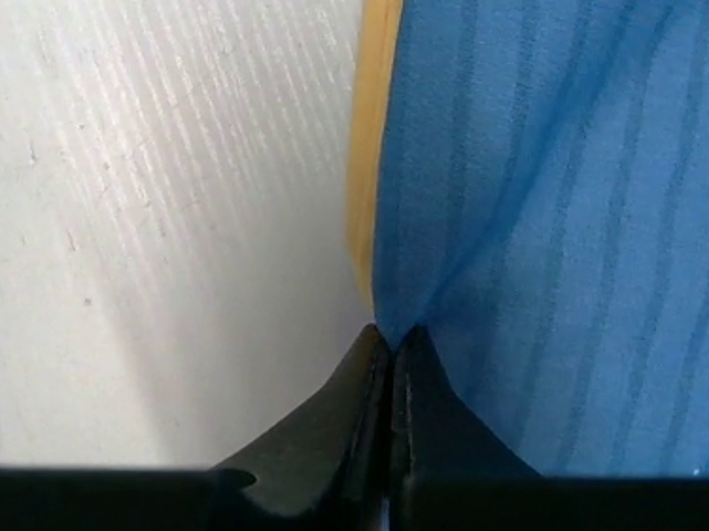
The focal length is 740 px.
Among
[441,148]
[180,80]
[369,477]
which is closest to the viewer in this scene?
[369,477]

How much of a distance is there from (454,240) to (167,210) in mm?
76

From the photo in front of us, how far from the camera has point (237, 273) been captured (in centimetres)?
18.8

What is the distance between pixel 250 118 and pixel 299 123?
1.2 centimetres

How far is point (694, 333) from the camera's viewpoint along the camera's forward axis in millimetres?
157

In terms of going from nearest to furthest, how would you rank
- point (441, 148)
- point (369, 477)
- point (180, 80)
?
point (369, 477) < point (441, 148) < point (180, 80)

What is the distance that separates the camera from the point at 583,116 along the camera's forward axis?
15.3 cm

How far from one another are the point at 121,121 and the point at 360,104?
0.204 ft

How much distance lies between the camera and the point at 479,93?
148 mm

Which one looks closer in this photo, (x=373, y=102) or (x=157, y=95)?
(x=373, y=102)

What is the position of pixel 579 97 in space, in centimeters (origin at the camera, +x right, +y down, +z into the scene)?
(4.7, -3.5, 15.1)

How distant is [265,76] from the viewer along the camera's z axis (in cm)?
17.9

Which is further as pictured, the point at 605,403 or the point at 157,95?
the point at 157,95

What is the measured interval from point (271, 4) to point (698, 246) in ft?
0.368

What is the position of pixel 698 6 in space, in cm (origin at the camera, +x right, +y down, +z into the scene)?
(7.3, -5.5, 15.1)

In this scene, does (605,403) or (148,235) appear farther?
(148,235)

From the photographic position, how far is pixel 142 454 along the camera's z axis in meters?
0.201

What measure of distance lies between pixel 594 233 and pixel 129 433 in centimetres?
12.9

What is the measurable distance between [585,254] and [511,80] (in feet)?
0.133

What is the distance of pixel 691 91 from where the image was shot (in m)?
0.152

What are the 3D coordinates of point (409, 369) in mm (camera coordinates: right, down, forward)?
(9, 16, 117)

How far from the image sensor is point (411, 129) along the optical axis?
0.150 meters

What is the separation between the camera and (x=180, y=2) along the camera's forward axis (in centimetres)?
17.9
